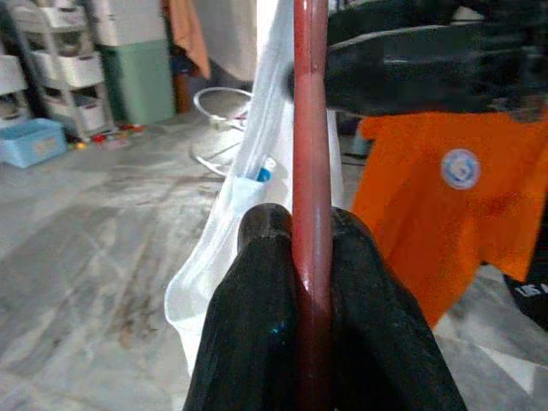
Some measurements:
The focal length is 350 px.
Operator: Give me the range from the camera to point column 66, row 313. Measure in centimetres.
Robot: 101.7 centimetres
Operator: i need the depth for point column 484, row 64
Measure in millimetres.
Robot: 99 millimetres
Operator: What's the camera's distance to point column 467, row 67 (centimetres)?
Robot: 10.0 centimetres
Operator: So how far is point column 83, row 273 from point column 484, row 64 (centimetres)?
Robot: 130.1 centimetres
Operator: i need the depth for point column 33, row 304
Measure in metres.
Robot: 1.044 metres
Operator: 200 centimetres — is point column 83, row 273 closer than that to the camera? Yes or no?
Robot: yes
